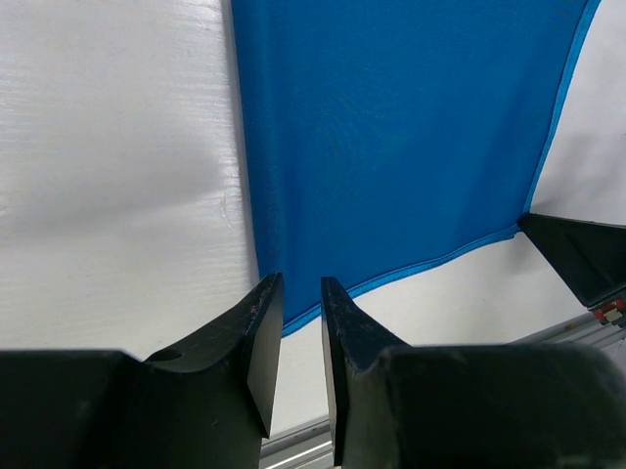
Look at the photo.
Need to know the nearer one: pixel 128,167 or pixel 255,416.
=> pixel 255,416
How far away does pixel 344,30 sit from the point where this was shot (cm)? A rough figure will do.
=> 18
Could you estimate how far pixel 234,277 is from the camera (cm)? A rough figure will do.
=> 21
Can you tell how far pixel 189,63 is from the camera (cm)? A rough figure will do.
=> 15
